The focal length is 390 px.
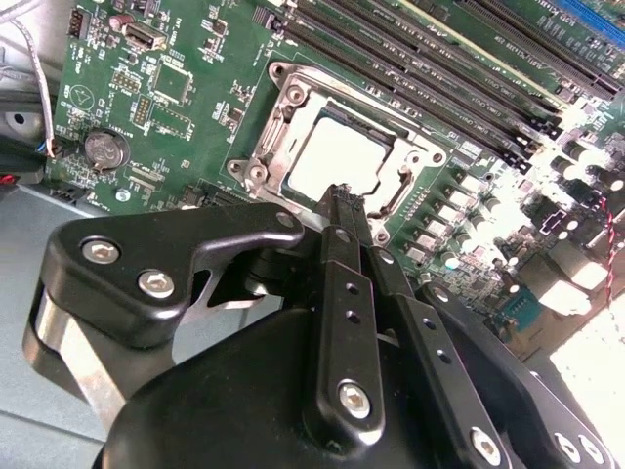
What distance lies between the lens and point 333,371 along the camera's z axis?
0.067 m

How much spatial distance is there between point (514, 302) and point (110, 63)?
27.5 centimetres

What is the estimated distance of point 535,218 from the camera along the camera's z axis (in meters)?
0.221

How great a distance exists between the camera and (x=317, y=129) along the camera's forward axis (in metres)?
0.195

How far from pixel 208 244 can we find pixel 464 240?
17.8cm

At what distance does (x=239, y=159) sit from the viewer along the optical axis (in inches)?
8.32

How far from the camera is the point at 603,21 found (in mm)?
174

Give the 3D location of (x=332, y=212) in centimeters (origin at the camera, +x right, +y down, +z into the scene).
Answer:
(0.8, -0.7, 14.4)

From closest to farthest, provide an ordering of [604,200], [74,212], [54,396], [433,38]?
[54,396], [433,38], [604,200], [74,212]

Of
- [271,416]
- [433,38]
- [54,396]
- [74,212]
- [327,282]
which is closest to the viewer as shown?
[271,416]

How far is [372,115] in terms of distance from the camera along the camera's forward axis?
0.197 metres

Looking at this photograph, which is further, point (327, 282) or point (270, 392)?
point (327, 282)

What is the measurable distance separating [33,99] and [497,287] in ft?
0.983

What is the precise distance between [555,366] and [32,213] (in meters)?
0.307

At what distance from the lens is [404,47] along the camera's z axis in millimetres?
179

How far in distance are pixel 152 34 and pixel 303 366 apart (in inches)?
6.58

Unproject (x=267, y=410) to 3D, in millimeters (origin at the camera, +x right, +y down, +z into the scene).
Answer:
(-7, 29, 63)

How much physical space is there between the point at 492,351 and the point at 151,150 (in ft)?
0.626

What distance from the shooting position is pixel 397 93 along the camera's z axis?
19.1 centimetres

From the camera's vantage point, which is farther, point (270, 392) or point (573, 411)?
point (573, 411)

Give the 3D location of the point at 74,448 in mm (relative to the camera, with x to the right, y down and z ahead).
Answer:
(-82, 75, 133)

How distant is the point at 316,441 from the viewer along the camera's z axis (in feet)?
0.201

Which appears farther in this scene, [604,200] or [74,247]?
[604,200]
